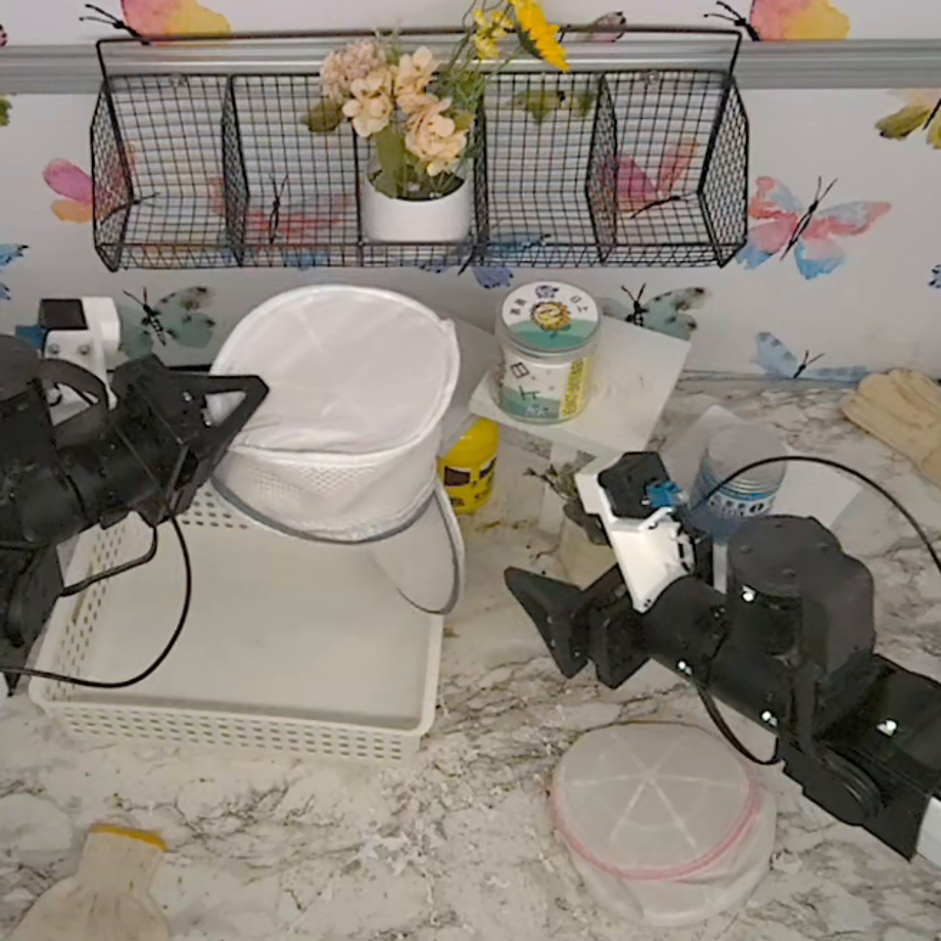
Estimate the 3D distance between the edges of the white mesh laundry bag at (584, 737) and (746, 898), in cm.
17.9
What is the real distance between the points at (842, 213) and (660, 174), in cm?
23.4
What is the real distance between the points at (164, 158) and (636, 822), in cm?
71.5
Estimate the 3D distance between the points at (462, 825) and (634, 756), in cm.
15.6
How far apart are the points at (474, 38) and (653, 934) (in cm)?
72.0
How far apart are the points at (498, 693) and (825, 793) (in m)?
0.455
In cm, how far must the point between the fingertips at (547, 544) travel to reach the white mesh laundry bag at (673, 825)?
27.4
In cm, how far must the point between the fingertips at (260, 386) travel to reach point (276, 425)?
3.0
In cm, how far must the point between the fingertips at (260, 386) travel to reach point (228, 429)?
5.7
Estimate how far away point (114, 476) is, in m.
0.617
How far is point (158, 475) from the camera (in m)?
0.639
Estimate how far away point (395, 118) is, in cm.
83.3
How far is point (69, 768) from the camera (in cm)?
94.8
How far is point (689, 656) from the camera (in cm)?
63.1
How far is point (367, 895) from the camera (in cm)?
87.8
